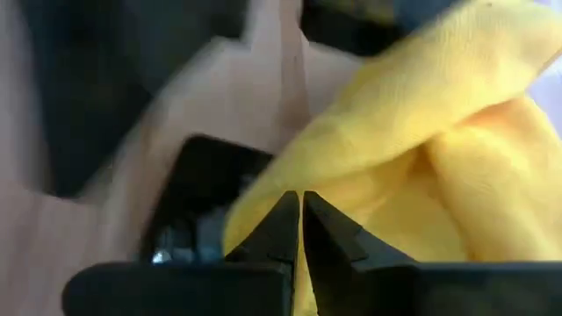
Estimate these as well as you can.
How far back from the lens is the point at x=323, y=210?
1: 36.8 cm 2: 75.5 cm 3: 8.7 cm 4: 17.9 cm
3
How far back from the lens is the point at x=272, y=17?
1: 65.5 cm 2: 29.9 cm 3: 44.2 cm 4: 20.2 cm
4
How far back from the lens is the point at x=194, y=231?
1: 12.9 cm 2: 6.0 cm
1
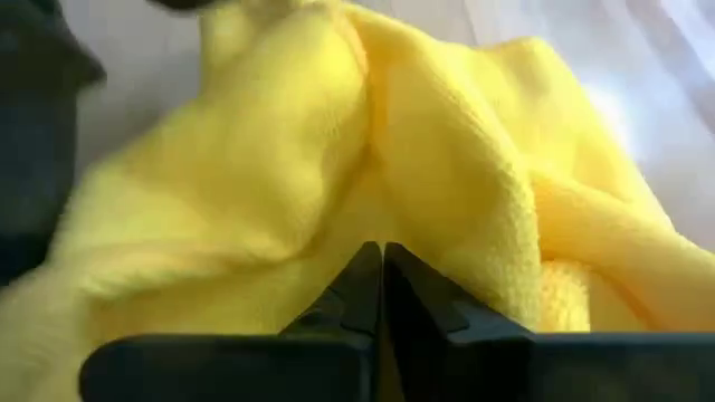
How far back from the lens is the point at x=514, y=229?
1: 9.5 cm 2: 18.5 cm 3: 36.1 cm
1
How far back from the lens is the point at x=523, y=302?
1: 4.5 cm 2: 2.3 cm 3: 8.7 cm 4: 16.8 cm
3
How far back from the lens is the point at x=675, y=277?
1: 10.3 cm 2: 6.0 cm 3: 3.5 cm
1
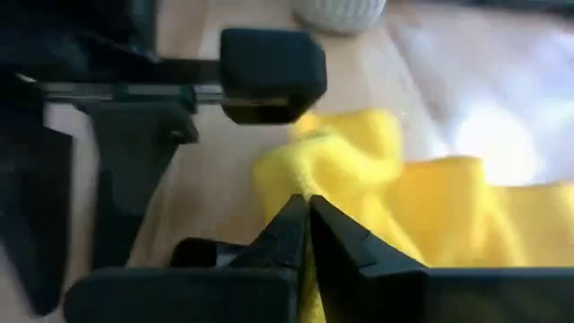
How far back from the lens is the point at x=100, y=102?
1: 10.6 cm 2: 5.2 cm
1
How far back from the lens is the point at x=306, y=152?
1: 19.0 cm 2: 12.3 cm 3: 29.3 cm 4: 45.2 cm
2
How far back from the lens is the point at x=56, y=242?
1: 3.4 cm 2: 6.1 cm 3: 10.8 cm
3
